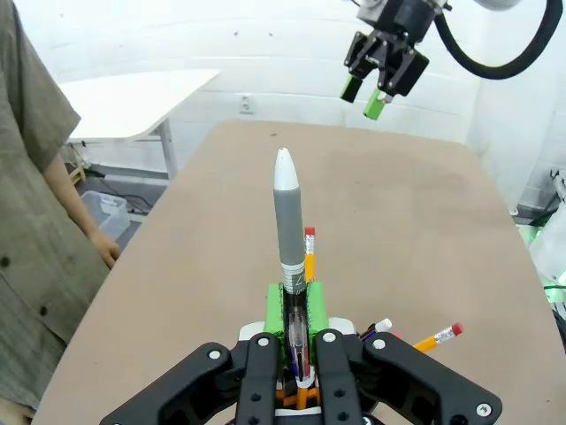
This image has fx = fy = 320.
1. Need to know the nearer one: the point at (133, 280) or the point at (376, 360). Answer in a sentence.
Comparing the point at (133, 280) and the point at (376, 360), the smaller distance from the camera belongs to the point at (376, 360).
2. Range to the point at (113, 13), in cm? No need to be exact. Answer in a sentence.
Along the camera's viewing axis, the point at (113, 13) is 122 centimeters out.
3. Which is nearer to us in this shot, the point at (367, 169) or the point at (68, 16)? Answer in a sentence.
Checking the point at (367, 169) against the point at (68, 16), the one with less depth is the point at (367, 169).
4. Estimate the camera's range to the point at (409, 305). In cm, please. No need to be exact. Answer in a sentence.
The point at (409, 305) lies at roughly 34 centimeters from the camera.
